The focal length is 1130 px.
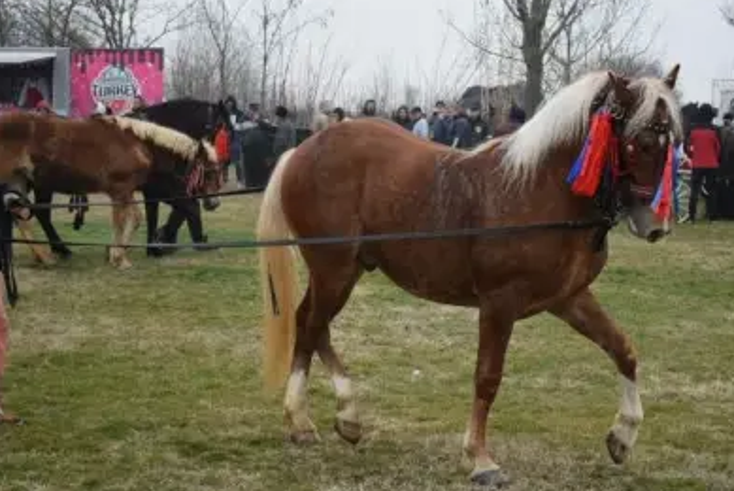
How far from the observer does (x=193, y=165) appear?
14076mm

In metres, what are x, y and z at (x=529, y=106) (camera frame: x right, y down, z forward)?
(2.97, -2.53, 20.53)

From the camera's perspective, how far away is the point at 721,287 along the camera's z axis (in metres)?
12.1

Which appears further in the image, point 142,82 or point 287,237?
point 142,82

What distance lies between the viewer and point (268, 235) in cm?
655

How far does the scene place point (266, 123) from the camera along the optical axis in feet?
82.9

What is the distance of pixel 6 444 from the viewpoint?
6.08 metres

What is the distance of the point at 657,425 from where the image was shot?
6.58 metres

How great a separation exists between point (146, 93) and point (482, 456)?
21426 mm

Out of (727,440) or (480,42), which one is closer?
(727,440)

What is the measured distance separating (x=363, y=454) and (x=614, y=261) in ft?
28.8

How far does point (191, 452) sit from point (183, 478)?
48 centimetres

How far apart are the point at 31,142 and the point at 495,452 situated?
8635 millimetres

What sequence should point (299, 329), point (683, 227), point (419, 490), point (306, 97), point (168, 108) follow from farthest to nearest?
1. point (306, 97)
2. point (683, 227)
3. point (168, 108)
4. point (299, 329)
5. point (419, 490)

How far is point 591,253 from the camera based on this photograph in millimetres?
5621

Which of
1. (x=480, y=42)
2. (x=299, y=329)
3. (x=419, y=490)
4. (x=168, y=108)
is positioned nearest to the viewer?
(x=419, y=490)

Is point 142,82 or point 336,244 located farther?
point 142,82

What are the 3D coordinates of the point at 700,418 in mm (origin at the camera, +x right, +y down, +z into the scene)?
(2010, 1039, 6758)

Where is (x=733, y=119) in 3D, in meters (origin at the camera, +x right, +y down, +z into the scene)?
(8.13, -2.79, 24.83)

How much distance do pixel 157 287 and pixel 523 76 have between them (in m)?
13.5

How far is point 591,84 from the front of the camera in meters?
5.59

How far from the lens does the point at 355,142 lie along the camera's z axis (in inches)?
247

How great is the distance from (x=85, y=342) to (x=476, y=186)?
4310 mm
